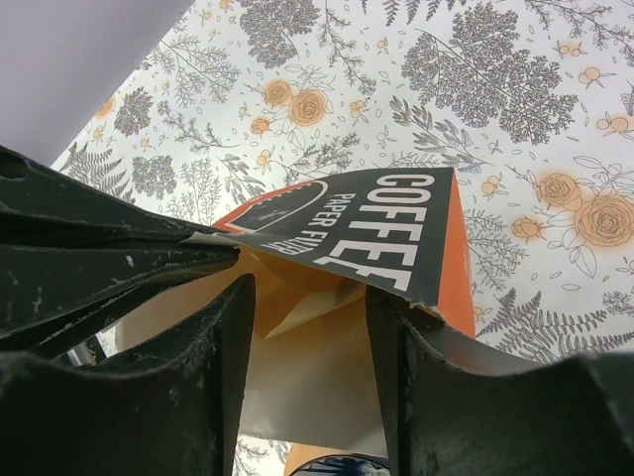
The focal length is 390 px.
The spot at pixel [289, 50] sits 41.1 centimetres from the camera.
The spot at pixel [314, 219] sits 16.1 centimetres from the camera.
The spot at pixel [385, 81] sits 37.1 centimetres from the camera.
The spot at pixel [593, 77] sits 31.2 centimetres from the camera.
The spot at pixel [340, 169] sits 37.6 centimetres from the camera.
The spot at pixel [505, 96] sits 33.3 centimetres from the camera.
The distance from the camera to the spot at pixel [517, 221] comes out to 31.8 centimetres.
